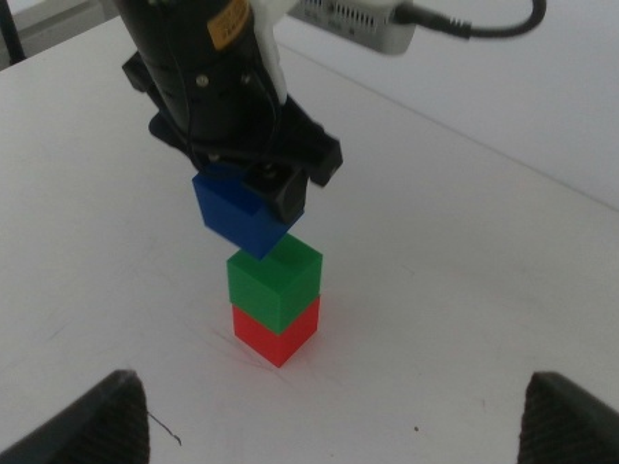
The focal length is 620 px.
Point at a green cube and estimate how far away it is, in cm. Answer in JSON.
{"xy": [275, 282], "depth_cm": 43.7}
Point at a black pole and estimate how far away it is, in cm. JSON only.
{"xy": [7, 36], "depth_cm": 79.7}
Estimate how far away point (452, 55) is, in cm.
68.0
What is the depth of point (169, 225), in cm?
60.1
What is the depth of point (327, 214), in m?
0.628
